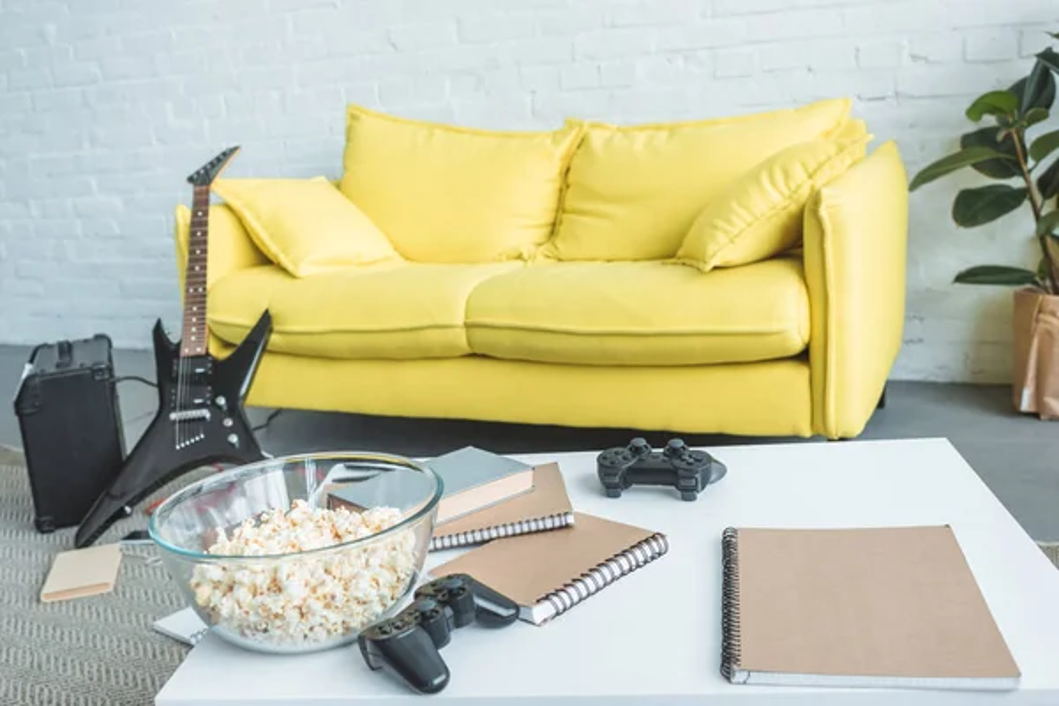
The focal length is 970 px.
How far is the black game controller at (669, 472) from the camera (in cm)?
116.1
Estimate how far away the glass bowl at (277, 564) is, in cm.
88.3
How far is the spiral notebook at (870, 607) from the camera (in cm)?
82.4
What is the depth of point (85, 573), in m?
1.79
